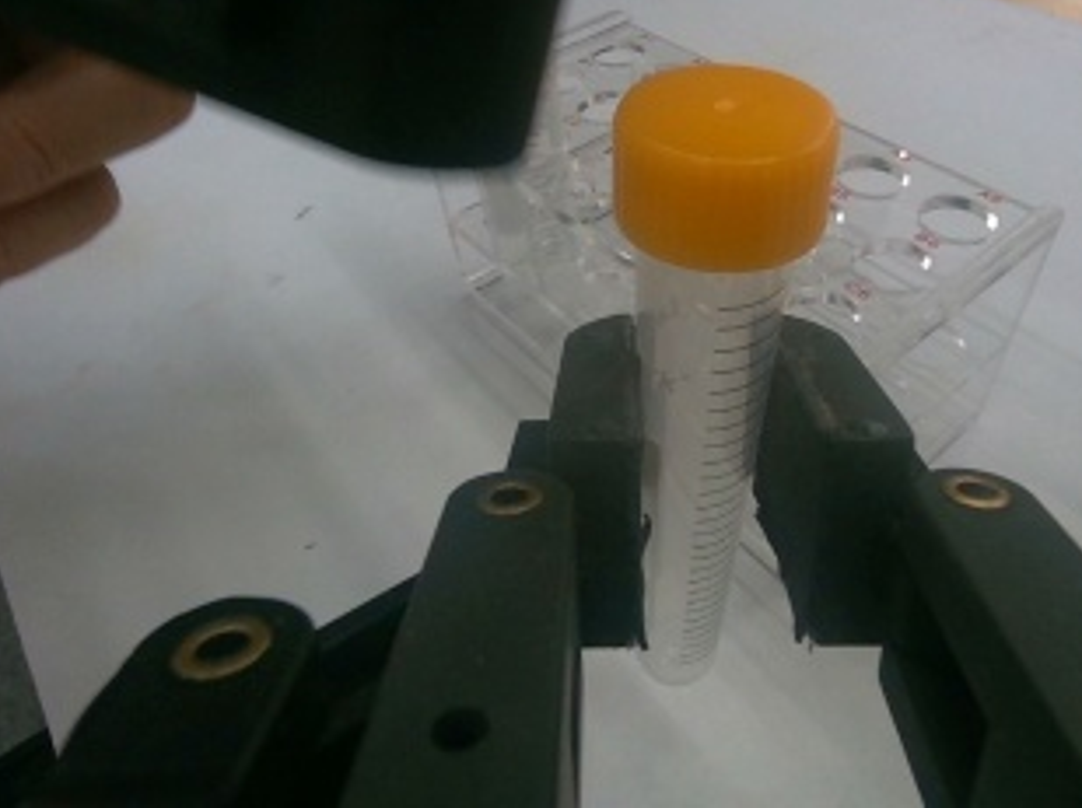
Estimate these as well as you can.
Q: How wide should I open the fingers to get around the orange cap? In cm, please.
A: 1.9 cm.
